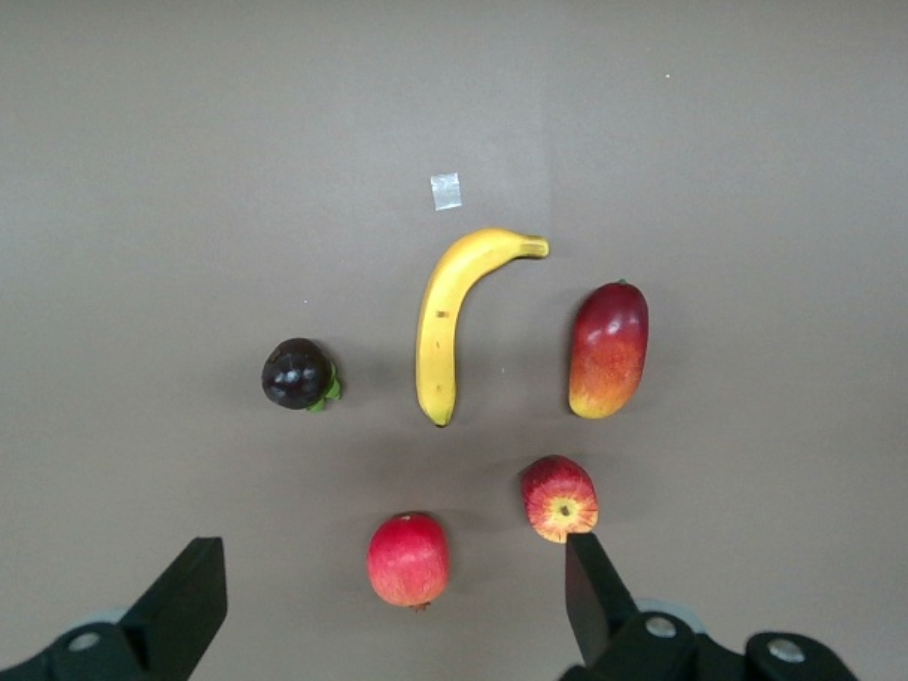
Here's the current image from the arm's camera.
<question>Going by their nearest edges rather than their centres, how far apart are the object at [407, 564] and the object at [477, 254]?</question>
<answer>~8.6 cm</answer>
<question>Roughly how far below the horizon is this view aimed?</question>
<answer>~80 deg</answer>
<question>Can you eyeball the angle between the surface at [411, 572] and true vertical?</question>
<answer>~79 deg</answer>
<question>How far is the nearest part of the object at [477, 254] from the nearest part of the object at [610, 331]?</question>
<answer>~4.9 cm</answer>
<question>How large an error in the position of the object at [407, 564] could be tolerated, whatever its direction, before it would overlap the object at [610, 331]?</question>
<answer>~16.1 cm</answer>
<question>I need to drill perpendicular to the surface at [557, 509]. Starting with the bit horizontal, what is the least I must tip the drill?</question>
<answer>~86 deg</answer>
